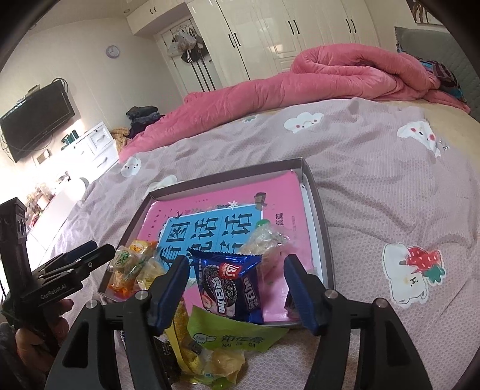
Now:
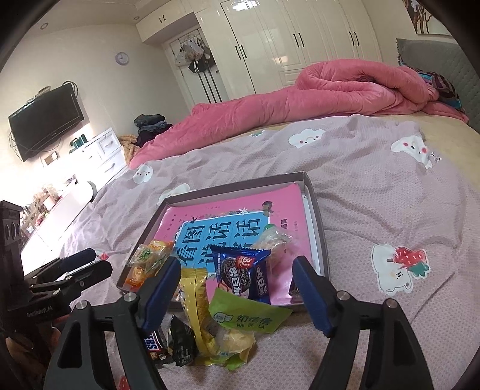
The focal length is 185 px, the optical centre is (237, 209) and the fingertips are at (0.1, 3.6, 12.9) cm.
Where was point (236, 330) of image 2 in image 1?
[221, 352]
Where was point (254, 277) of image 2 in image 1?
[241, 291]
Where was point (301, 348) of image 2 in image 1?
[298, 371]
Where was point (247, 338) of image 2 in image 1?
[234, 361]
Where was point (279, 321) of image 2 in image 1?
[273, 339]
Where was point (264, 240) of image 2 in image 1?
[254, 241]
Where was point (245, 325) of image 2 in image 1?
[232, 344]
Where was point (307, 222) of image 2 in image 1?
[307, 217]
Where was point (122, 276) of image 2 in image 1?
[103, 281]
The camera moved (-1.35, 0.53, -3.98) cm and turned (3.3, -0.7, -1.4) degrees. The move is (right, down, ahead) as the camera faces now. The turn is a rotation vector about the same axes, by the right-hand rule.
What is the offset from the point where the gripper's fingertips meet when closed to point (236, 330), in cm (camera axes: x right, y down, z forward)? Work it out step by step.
Same point in image 1: (221, 352)
Lens distortion: too large to triangulate
Depth by eye: about 15.0 cm
Right of the camera: about -0.1 cm
Down from the camera: about 11.7 cm
From the fingertips = (right, down, depth) - fingertips = (-0.1, 11.7, 15.0) - (0.1, 3.6, 12.9) = (-0.2, 8.1, 2.1) cm
Is that point where the fingertips would close? no
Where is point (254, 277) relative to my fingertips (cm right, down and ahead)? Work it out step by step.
Same point in image 1: (241, 291)
Lens distortion: small
Corrected for the turn = (241, 291) rotated by (-3.3, 0.7, 1.4) degrees = (241, 304)
Shift in y = 304 - 277 = 27 px
Pixels from centre = 304 - 209 = 95 px
Depth = (focal length * move down - pixels from centre * move ahead) / shift = (185 * 0.53 - 95 * (-3.98)) / 27 = (98.05 - (-378.1)) / 27 = 476.15 / 27 = 17.6 cm
Right of the camera: about 1.7 cm
Down from the camera: about 6.8 cm
From the fingertips = (right, down, depth) - fingertips = (1.7, 6.8, 17.6) - (0.1, 3.6, 12.9) = (1.6, 3.2, 4.7) cm
Is that point where the fingertips would close? no
